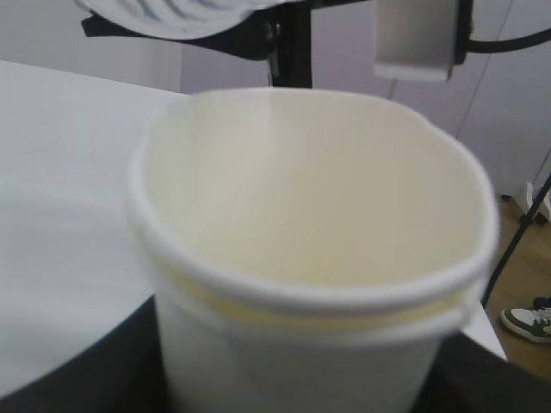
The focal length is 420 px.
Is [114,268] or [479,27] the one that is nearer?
[114,268]

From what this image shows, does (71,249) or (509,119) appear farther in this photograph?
(509,119)

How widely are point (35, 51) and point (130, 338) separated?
79.9cm

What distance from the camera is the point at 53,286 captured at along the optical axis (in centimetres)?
21.9

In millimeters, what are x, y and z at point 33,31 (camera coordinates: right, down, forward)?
(-397, -264, 699)

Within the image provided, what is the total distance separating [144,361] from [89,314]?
0.161 m

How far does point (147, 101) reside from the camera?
1.538ft

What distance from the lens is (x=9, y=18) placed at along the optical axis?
25.39 inches

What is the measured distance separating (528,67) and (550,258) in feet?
2.509

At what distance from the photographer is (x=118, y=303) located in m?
0.216

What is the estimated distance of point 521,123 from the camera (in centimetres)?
182.9

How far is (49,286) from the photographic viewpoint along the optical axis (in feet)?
0.716

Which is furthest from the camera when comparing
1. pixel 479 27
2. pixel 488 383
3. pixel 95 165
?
pixel 479 27

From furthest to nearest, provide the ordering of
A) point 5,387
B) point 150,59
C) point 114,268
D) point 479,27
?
1. point 479,27
2. point 150,59
3. point 114,268
4. point 5,387

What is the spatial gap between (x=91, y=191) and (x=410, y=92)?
1645mm

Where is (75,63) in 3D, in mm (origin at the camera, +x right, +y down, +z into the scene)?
(-389, -251, 830)

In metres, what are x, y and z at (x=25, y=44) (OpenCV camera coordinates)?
(-0.407, -0.241, 0.695)

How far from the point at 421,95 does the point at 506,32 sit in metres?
0.363

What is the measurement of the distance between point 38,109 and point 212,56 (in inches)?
49.01

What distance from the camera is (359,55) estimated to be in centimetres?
161.1

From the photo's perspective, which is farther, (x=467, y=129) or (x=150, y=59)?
(x=467, y=129)

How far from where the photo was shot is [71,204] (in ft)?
0.926

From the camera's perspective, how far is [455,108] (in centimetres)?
179.6
